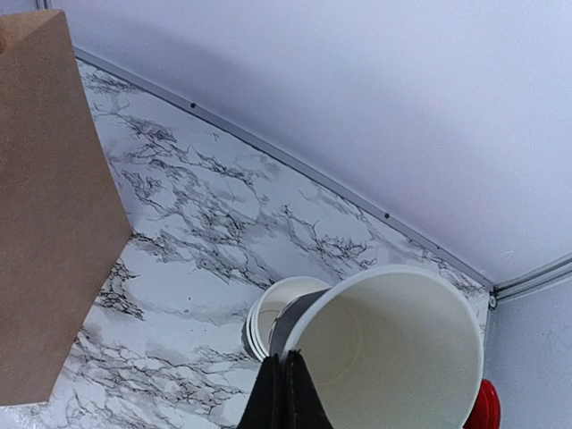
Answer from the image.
Tell me how much more distant pixel column 222, row 61 is than pixel column 348, row 388.
=> 11.2 in.
Tell me how much more distant pixel column 369, row 221 is than pixel column 151, row 305.
=> 6.3 in.
distance camera pixel column 500, row 17
=> 9.1 in.
Depth of pixel column 379, row 186 from the viewer?
=> 20.1 in.
How far is pixel column 436, row 227 from me, looking through this camera?
=> 20.5 in.
How far is pixel column 369, row 221 to pixel column 222, row 61?
=> 14.0 in.
